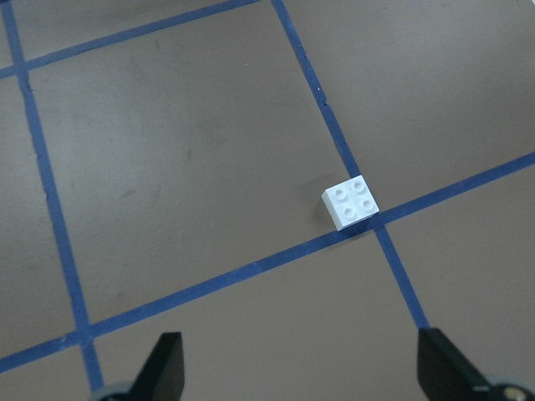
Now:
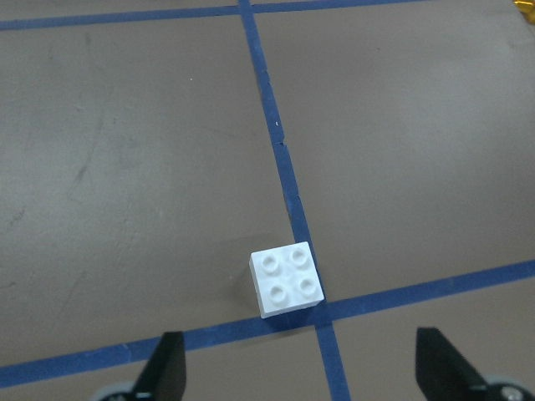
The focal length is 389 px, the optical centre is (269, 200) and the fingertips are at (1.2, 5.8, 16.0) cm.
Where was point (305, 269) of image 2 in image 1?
[364, 193]
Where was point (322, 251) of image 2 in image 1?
[369, 178]
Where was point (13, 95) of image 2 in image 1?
[120, 103]
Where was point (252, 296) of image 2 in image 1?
[328, 218]
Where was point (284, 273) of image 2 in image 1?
[350, 198]
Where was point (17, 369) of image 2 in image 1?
[192, 289]
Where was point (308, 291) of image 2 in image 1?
[368, 207]
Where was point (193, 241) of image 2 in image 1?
[279, 188]
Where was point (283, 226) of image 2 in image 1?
[339, 166]
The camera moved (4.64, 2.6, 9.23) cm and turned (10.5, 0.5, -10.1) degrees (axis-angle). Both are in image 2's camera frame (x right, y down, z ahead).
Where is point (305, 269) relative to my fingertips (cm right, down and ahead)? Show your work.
Same point in image 1: (364, 193)
Lens distortion: small
Corrected for the turn = (364, 193) rotated by (-10.5, -0.5, 10.1) degrees = (355, 281)
Disparity in x = 355 - 305 = 50 px
Pixels from centre = 355 - 269 = 86 px
Depth = (focal length * move right - pixels from centre * move ahead) / disparity = (389 * 4.64 - 86 * 9.23) / 50 = (1804.96 - 793.78) / 50 = 1011.18 / 50 = 20.2 cm
Right of the camera = (x - centre x) * depth / focal length = (305 - 269) * 20.2 / 389 = 1.9 cm
Down from the camera = (y - centre y) * depth / focal length = (269 - 200) * 20.2 / 389 = 3.6 cm
From the fingertips = (right, down, depth) - fingertips = (1.9, 3.6, 20.2) - (1.2, 5.8, 16.0) = (0.7, -2.2, 4.2) cm
Is that point where the fingertips would close? no
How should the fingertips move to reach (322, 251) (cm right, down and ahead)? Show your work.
Same point in image 1: (369, 178)
Lens distortion: small
Corrected for the turn = (369, 178) rotated by (-10.5, -0.5, 10.1) degrees = (362, 267)
Disparity in x = 362 - 322 = 40 px
Pixels from centre = 362 - 269 = 93 px
Depth = (focal length * move right - pixels from centre * move ahead) / disparity = (389 * 4.64 - 93 * 9.23) / 40 = (1804.96 - 858.39) / 40 = 946.57 / 40 = 23.7 cm
Right of the camera = (x - centre x) * depth / focal length = (322 - 269) * 23.7 / 389 = 3.2 cm
Down from the camera = (y - centre y) * depth / focal length = (251 - 200) * 23.7 / 389 = 3.1 cm
From the fingertips = (right, down, depth) - fingertips = (3.2, 3.1, 23.7) - (1.2, 5.8, 16.0) = (2.0, -2.7, 7.7) cm
Is that point where the fingertips would close? no
